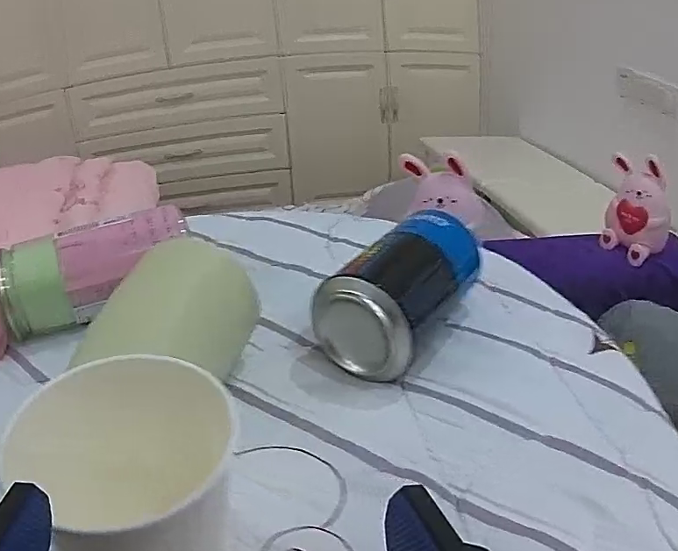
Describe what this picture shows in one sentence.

Several containers, including a can lying on its side and an open white cup, sit on a striped white cloth, with pink rabbit figures and pale cabinets behind them.

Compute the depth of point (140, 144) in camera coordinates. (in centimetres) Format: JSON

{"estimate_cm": 184.0}

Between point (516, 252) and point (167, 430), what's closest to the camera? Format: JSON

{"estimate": "point (167, 430)"}

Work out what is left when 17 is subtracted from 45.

Subtracting 17 from 45 leaves 28.

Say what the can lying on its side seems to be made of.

Metal

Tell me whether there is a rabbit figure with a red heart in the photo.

Yes, there is.

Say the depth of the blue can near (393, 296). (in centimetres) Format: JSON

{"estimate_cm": 27.1}

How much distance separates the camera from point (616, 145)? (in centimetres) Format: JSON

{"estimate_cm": 131.4}

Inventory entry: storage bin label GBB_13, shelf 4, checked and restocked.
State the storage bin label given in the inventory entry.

GBB_13

